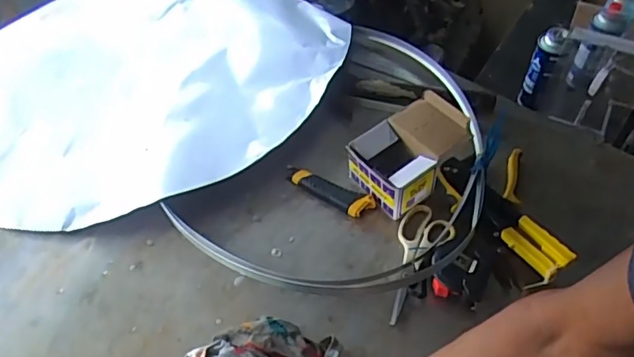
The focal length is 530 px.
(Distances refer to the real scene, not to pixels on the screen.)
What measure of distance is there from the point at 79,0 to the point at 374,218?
85.1 centimetres

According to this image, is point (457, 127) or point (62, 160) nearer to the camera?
point (457, 127)

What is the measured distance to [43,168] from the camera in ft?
2.864

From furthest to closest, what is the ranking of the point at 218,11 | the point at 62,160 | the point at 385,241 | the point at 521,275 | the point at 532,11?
the point at 532,11
the point at 218,11
the point at 62,160
the point at 385,241
the point at 521,275

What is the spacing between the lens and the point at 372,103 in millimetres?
957

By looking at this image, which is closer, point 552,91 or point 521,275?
point 521,275

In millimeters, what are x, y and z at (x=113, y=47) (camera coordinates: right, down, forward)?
(-423, -272, 1110)

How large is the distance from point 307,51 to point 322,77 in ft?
0.241

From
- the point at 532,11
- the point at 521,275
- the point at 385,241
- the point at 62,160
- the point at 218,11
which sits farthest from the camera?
the point at 532,11

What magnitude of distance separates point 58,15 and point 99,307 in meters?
0.736

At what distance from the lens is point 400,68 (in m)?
1.017

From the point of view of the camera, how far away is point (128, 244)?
2.614 ft

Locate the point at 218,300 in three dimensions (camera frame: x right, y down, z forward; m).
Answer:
(-0.136, 0.169, 0.737)

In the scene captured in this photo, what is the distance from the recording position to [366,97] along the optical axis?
958 millimetres

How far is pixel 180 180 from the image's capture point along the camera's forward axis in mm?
805

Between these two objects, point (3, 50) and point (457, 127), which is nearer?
point (457, 127)

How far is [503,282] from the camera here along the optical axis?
2.397ft

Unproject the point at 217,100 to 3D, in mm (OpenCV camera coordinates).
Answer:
(-175, -136, 933)

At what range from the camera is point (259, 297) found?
740 millimetres

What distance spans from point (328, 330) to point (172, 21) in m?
0.746

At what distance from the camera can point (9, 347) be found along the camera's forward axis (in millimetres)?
714

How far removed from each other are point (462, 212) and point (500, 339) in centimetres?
30.5

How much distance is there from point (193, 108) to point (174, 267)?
287 mm
